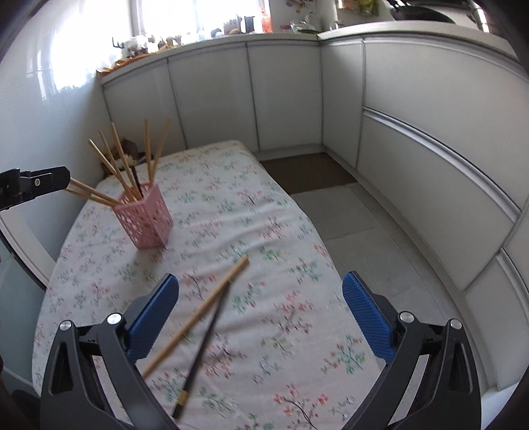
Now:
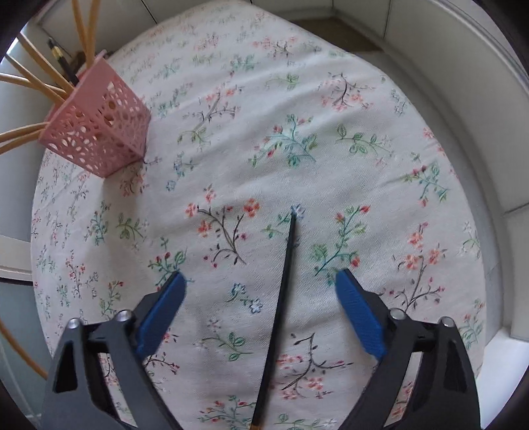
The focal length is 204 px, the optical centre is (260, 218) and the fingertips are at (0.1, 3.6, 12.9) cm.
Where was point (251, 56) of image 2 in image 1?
[233, 203]
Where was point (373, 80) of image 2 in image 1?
[292, 220]
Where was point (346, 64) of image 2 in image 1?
[282, 210]
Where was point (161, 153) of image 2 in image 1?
[175, 246]
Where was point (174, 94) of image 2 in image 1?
[188, 216]
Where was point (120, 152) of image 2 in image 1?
[153, 238]
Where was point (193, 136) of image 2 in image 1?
[193, 243]
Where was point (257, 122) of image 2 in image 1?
[224, 242]
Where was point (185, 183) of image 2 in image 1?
[184, 263]
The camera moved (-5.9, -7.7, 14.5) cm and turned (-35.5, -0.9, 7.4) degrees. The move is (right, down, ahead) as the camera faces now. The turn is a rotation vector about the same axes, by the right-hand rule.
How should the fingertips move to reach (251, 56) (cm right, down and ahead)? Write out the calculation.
Match in image 1: (233, 203)
Lens distortion: large, but it has little effect on this depth
Corrected for the turn = (233, 203) rotated by (35.5, 0.9, -7.4) degrees = (217, 55)
Shift in x = 217 - 251 = -34 px
Pixels from centre = 217 - 260 = -43 px
Depth = (focal length * move right - pixels from centre * move ahead) / shift = (204 * (-5.9) - (-43) * 14.5) / (-34) = (-1203.6 - (-623.5)) / (-34) = -580.1 / (-34) = 17.1 cm
Right of the camera: about -1.0 cm
Down from the camera: about -17.7 cm
From the fingertips = (right, down, depth) - fingertips = (-1.0, -17.7, 17.1) - (0.1, 3.6, 12.9) = (-1.1, -21.3, 4.2) cm
Is that point where the fingertips would close? no
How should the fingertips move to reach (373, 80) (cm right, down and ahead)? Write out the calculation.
Match in image 1: (292, 220)
Lens distortion: too large to triangulate
Estimated depth: about 13.8 cm
Right of the camera: about 10.7 cm
Down from the camera: about -13.1 cm
From the fingertips = (right, down, depth) - fingertips = (10.7, -13.1, 13.8) - (0.1, 3.6, 12.9) = (10.6, -16.7, 0.9) cm
Is that point where the fingertips would close? no
